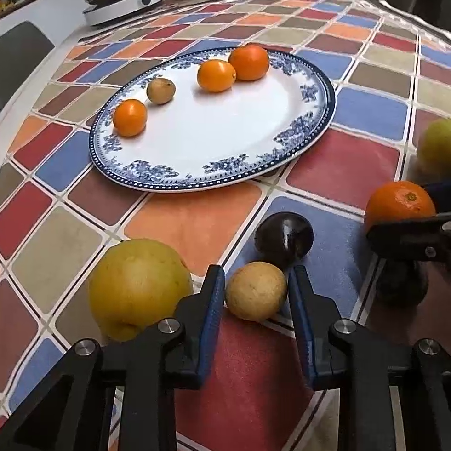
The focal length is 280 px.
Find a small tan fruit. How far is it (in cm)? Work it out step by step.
Pixel: (255, 291)
Edge pixels: (254, 320), (257, 261)
Apparent size = √((257 - 254)² + (320 - 261)²) = 59 px
True size ≈ 2.6 cm
Depth = focal length · true size / apparent size = 280 · 2.6 / 59 = 12.3 cm
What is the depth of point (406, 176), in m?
0.177
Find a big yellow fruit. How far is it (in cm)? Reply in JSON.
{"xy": [140, 280], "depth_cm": 10.0}
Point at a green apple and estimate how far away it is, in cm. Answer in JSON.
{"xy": [449, 147], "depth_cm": 14.0}
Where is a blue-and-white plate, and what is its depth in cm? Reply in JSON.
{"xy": [202, 141], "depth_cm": 20.9}
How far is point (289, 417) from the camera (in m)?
0.099
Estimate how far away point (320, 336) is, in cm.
7.8
